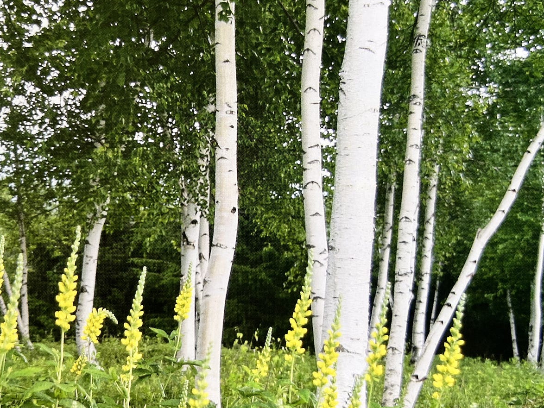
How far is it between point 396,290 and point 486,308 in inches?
698

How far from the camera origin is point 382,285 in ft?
27.3

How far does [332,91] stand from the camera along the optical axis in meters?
6.62

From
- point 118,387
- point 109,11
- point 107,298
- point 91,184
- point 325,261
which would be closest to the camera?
point 118,387

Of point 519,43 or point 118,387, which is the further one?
point 519,43

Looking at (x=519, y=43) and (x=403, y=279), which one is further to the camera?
(x=519, y=43)

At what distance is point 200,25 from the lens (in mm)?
5623

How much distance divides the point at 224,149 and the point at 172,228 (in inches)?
419

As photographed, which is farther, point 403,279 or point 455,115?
point 455,115

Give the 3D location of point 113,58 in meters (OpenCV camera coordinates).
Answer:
(-1.79, -1.65, 5.82)

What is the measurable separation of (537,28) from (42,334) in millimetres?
14686

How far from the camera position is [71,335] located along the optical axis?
1645 cm

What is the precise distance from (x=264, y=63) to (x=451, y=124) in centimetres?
288

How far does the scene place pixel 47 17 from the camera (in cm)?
717

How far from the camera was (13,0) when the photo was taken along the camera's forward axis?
6.86 m

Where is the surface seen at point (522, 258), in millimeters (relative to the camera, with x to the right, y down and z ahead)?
(7095, 1531, 15255)

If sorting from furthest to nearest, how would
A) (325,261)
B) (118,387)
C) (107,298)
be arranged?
(107,298)
(325,261)
(118,387)

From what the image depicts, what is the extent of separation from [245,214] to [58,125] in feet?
22.7

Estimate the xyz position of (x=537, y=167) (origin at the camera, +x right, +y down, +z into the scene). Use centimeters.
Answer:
(466, -64, 944)

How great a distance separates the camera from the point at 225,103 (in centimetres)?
403

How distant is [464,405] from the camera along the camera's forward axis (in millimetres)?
6387

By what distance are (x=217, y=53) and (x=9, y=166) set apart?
8.08 meters

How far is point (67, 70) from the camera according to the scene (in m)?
7.04
